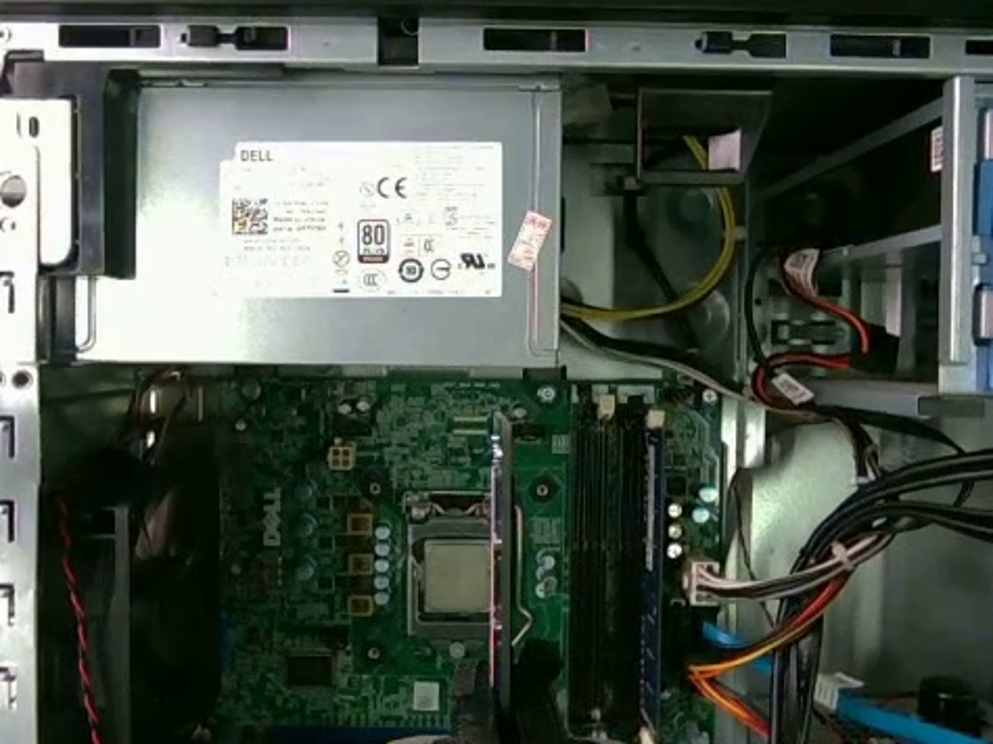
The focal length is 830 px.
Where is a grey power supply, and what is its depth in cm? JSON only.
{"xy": [337, 228], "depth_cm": 22.8}
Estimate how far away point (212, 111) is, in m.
0.226
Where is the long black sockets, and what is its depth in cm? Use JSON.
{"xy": [609, 554], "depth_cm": 36.7}
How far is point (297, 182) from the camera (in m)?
0.227
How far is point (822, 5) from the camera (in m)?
0.212
